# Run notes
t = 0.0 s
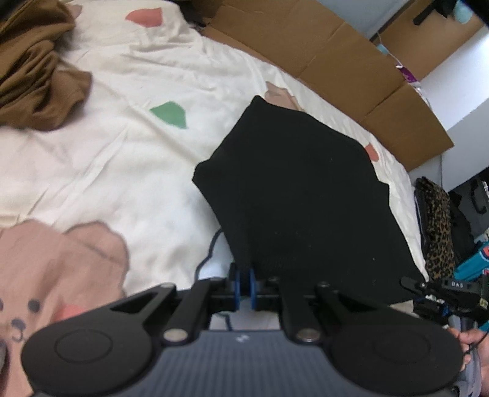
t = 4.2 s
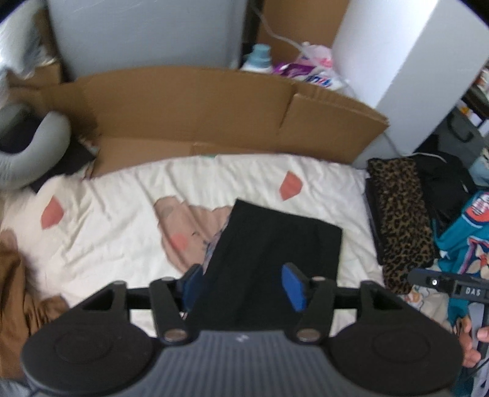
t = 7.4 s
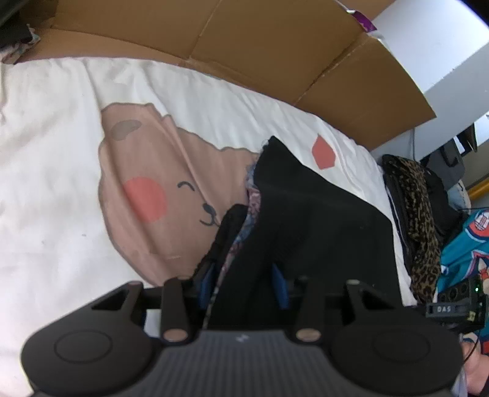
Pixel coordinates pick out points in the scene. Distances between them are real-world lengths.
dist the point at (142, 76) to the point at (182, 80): 5.6 cm.
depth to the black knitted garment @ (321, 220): 19.9 cm.
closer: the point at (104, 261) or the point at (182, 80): The point at (104, 261).
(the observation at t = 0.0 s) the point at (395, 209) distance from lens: 38.1 cm.
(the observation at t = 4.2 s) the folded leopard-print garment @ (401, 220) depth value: 42.5 cm.
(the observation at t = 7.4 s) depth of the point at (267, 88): 32.9 cm.
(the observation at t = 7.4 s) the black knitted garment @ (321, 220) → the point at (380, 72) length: 27.3 cm.
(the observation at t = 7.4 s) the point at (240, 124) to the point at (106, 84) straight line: 15.3 cm.
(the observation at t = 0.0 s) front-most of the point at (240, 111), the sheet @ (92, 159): The sheet @ (92, 159).
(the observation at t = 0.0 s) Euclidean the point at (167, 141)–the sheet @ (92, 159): 7.4 cm.
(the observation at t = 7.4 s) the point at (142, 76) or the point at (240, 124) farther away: The point at (240, 124).
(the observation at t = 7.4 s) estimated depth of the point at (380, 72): 25.2 cm.
